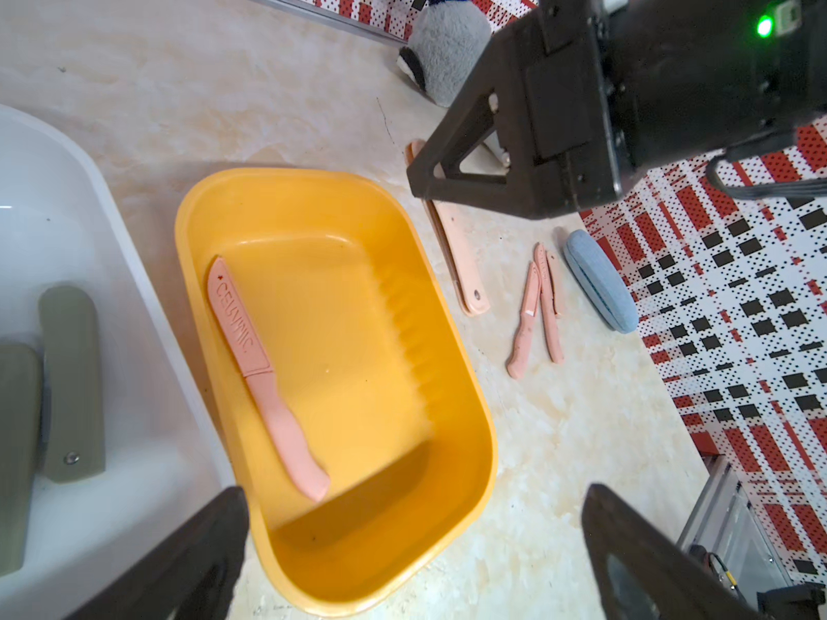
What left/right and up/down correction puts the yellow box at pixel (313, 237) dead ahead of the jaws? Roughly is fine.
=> The in-plane displacement between the gripper axis and the yellow box amounts to 8 cm left and 0 cm up.
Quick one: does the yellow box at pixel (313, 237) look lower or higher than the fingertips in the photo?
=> The yellow box at pixel (313, 237) is higher in the photo.
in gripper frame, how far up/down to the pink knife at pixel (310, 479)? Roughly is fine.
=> The TCP, moving up or down in the gripper's frame to center on the pink knife at pixel (310, 479), needs to go 11 cm down.
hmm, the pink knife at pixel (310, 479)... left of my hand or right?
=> Horizontally, the pink knife at pixel (310, 479) is offset from the gripper to the left.
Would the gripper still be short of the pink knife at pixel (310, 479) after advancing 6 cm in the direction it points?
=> yes
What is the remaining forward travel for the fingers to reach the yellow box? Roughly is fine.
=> The fingertips would draw even with the yellow box after a forward move of 23 cm.
